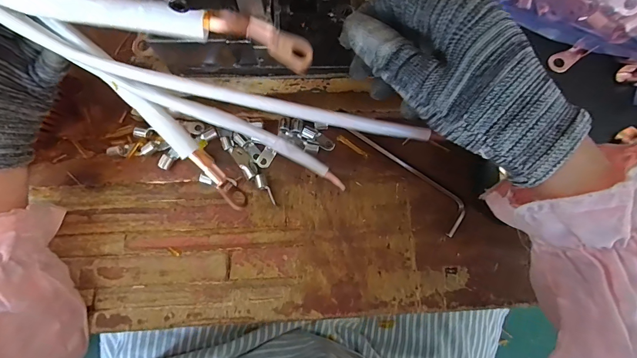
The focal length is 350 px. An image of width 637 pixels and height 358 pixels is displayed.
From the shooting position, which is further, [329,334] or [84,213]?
[329,334]

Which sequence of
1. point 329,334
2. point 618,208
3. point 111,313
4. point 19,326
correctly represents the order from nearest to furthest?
point 618,208 < point 19,326 < point 111,313 < point 329,334

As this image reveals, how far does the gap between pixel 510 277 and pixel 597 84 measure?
201 mm

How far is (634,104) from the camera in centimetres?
31.7

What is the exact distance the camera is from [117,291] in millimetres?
310

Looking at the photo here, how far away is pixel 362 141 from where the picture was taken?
330 millimetres

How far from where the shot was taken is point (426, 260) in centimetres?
31.0

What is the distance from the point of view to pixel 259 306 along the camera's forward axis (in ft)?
1.001

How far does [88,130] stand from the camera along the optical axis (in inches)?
13.22

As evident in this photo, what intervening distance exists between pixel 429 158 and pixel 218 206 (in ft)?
0.649

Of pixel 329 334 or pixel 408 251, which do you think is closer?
pixel 408 251

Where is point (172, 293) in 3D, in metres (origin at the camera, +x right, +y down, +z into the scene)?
(-0.127, 0.100, 0.308)

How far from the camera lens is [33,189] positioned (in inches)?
12.77

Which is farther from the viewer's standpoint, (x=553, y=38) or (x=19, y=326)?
(x=553, y=38)

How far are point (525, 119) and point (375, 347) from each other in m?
0.397

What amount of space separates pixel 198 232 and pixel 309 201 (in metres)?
0.104

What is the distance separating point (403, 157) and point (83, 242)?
303mm

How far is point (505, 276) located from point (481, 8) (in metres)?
0.236

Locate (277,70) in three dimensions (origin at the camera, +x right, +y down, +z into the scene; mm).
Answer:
(-29, -76, 250)

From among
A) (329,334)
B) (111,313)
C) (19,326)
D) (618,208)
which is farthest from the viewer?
(329,334)

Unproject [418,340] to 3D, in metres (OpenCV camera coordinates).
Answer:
(0.129, 0.209, 0.459)

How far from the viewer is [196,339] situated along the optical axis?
40.6 centimetres

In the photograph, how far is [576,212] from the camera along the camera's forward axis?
0.519 feet
